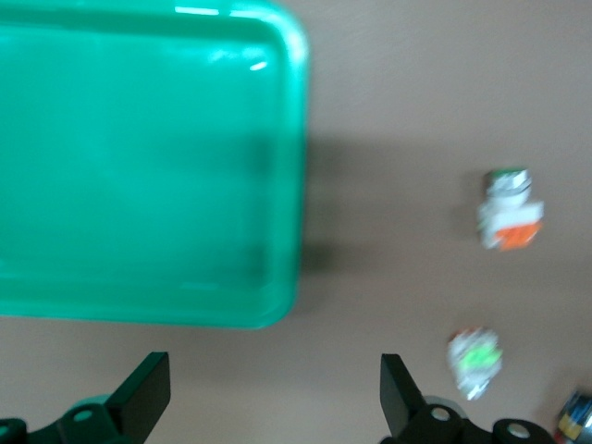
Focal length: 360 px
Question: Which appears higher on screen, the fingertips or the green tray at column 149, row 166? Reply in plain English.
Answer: The green tray at column 149, row 166 is higher in the camera image.

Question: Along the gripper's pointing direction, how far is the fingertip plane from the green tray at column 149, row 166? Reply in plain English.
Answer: Close to 15.1 centimeters.

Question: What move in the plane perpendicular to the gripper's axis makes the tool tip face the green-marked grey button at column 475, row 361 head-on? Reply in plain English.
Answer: 18.4 centimeters to the right and 8.7 centimeters down should do it.

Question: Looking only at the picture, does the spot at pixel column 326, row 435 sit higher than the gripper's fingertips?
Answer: No.

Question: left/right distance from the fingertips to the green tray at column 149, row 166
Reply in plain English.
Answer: Best guess: 11.8 centimeters to the left.

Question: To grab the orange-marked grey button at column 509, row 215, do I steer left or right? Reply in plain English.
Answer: Hmm, right.

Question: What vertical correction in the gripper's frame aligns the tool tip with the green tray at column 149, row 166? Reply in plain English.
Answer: The up/down offset of the green tray at column 149, row 166 from the tool axis, in gripper coordinates, is 10.0 centimeters up.

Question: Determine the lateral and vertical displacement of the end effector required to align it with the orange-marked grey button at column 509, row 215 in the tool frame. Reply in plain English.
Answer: The sideways and vertical offset from the gripper's axis to the orange-marked grey button at column 509, row 215 is 18.5 centimeters to the right and 5.9 centimeters up.

